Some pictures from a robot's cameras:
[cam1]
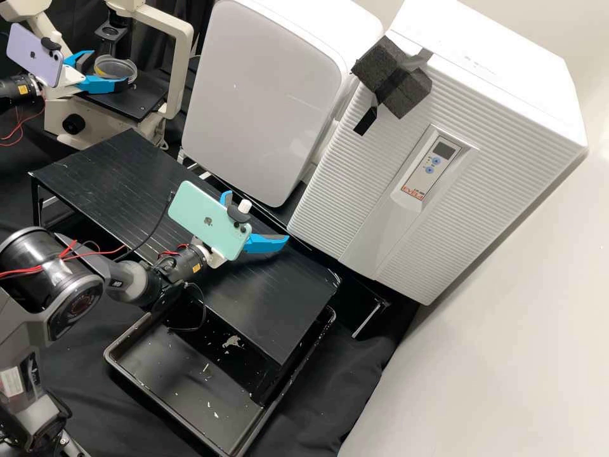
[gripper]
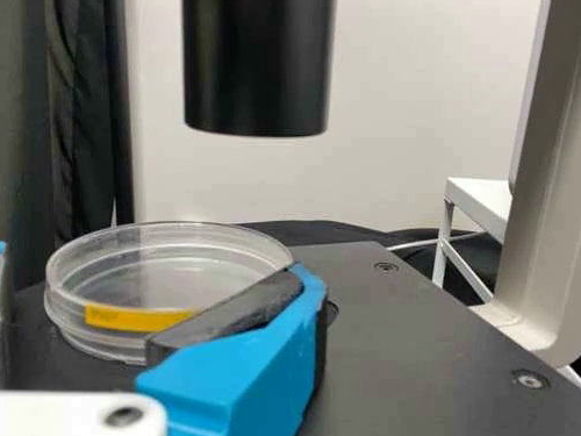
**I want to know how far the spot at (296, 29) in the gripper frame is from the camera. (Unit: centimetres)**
Approximately 14.6 centimetres

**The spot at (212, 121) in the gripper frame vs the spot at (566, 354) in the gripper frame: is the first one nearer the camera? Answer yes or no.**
Yes

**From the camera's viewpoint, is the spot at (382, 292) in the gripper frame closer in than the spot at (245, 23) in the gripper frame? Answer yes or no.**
No

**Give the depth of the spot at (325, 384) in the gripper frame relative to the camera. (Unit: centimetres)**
Approximately 16.5 centimetres

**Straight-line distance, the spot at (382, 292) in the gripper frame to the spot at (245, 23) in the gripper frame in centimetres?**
Approximately 13.1 centimetres

